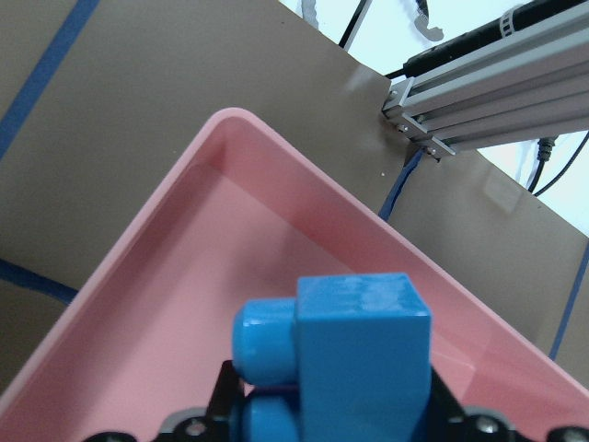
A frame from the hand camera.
The actual distance between point (254, 250) and point (204, 54) is close to 5.2 in.
The actual distance between point (543, 81) and point (94, 304) is close to 11.0 in.
The actual distance between point (514, 421) and point (443, 141) is close to 8.6 in.
The estimated depth of point (94, 304) from the camera is 10.0 in.
